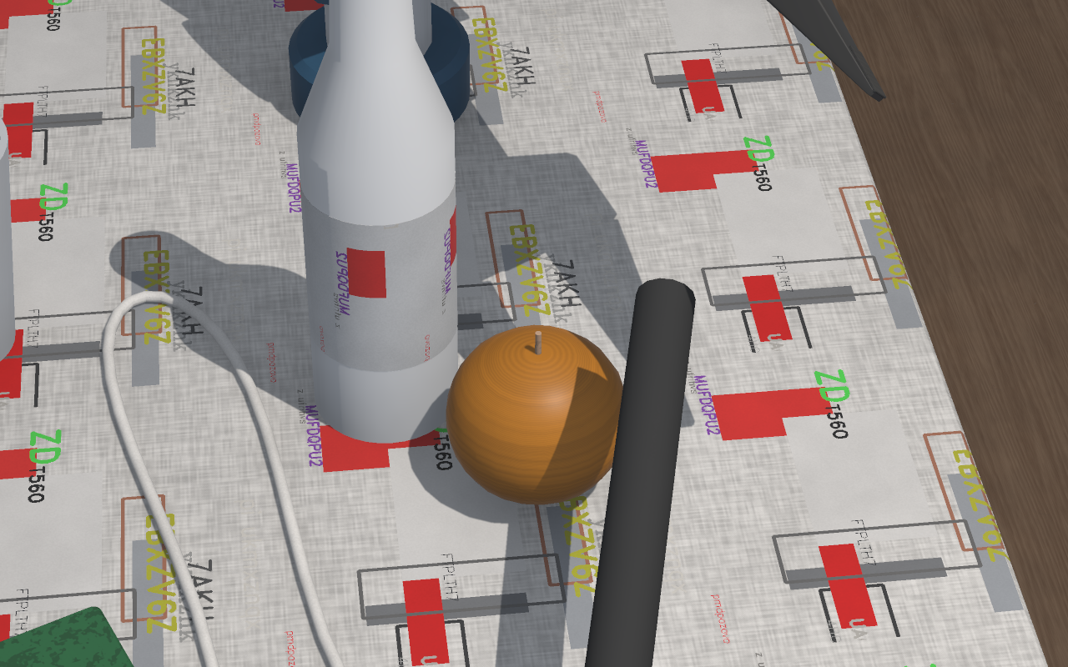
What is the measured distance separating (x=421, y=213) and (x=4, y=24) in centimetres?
38.0

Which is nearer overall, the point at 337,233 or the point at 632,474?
the point at 632,474

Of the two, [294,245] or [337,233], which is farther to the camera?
[294,245]

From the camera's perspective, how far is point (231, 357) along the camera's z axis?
41.24 inches

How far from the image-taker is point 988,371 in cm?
225.3

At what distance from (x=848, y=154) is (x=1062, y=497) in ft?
3.427

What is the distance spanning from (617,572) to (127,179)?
410mm

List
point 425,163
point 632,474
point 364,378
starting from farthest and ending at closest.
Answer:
point 364,378 > point 425,163 > point 632,474

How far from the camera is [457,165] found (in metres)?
1.153

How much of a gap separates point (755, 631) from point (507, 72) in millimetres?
370

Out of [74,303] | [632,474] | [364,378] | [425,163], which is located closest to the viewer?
[632,474]

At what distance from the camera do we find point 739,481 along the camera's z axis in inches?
39.44

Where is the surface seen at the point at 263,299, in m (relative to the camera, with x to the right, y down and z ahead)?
(-0.118, -0.015, 1.082)

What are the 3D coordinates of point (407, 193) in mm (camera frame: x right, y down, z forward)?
(-47, -53, 932)

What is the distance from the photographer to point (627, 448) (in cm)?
85.9

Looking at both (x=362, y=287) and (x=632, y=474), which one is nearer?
(x=632, y=474)

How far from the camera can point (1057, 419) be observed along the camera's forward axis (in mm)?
2206

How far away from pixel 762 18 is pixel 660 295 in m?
0.381

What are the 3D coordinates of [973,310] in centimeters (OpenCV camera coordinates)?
(40.8, -2.1, 231.4)

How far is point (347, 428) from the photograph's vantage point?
101.6cm

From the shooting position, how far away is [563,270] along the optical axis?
109.8 cm

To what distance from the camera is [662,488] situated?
2.788ft

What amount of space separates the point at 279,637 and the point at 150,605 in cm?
5.3
